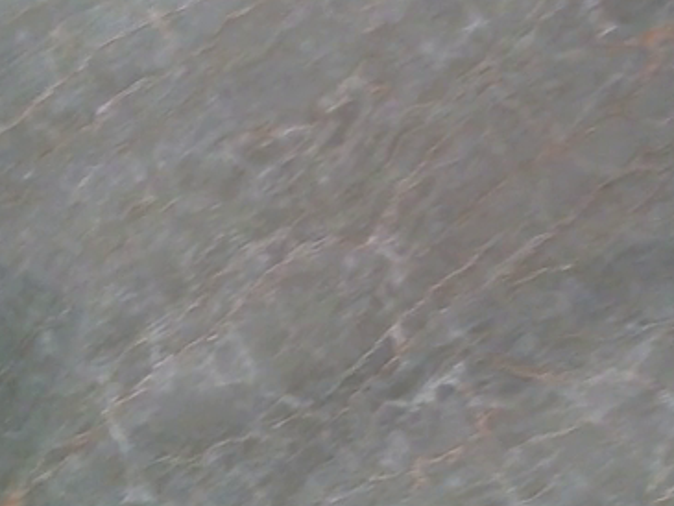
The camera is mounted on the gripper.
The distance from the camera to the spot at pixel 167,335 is 13.5 inches.
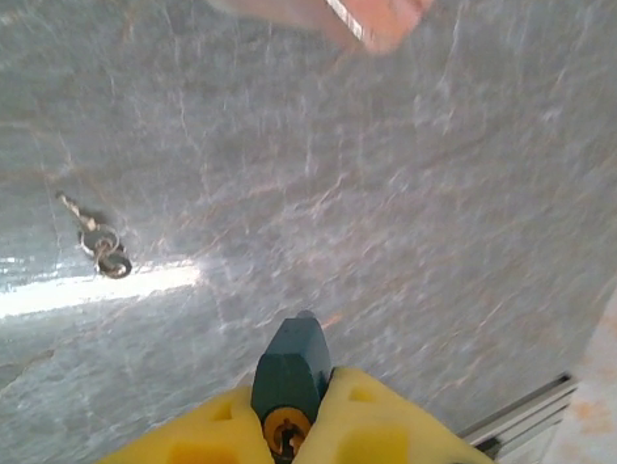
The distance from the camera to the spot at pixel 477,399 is 21.5 inches.
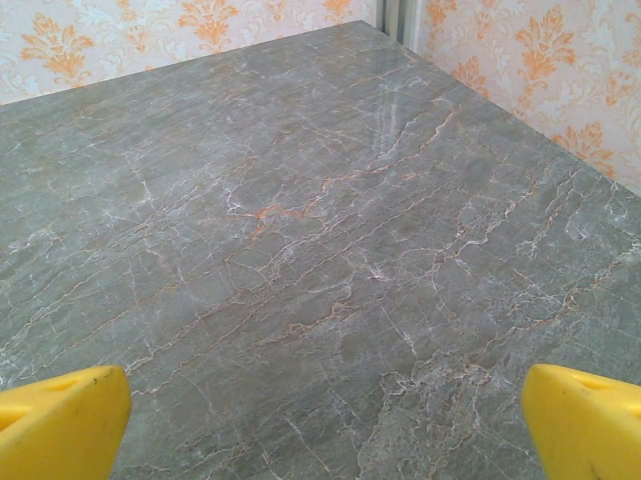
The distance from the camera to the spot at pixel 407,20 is 17.3 inches.
